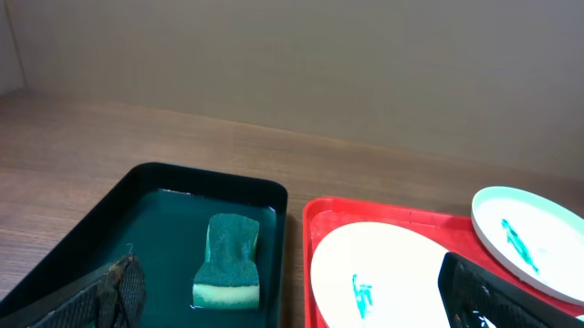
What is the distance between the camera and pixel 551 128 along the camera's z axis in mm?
606

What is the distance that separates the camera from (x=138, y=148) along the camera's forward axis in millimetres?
458

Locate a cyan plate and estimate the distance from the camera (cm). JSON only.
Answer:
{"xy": [529, 241], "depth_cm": 39.4}

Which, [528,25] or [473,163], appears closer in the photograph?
[528,25]

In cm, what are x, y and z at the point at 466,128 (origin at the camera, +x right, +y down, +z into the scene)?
(36.0, -7.6, 60.7)

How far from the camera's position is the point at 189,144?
1.630ft

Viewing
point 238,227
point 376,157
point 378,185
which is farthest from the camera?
point 376,157

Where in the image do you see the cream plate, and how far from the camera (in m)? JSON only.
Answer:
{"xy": [383, 269], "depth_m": 0.323}

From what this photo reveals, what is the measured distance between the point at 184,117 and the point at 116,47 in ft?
0.56

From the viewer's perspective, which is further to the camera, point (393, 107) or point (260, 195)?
point (393, 107)

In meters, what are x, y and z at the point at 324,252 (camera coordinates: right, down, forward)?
(0.033, 0.092, 0.309)

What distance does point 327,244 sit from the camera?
31.8 centimetres

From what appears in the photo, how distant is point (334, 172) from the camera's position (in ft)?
1.63

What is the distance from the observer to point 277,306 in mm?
239

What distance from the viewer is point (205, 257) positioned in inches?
10.75

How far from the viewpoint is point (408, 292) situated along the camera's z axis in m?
0.30

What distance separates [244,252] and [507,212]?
0.40 metres

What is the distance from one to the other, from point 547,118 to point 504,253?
0.41m

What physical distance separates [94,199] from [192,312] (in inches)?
7.73
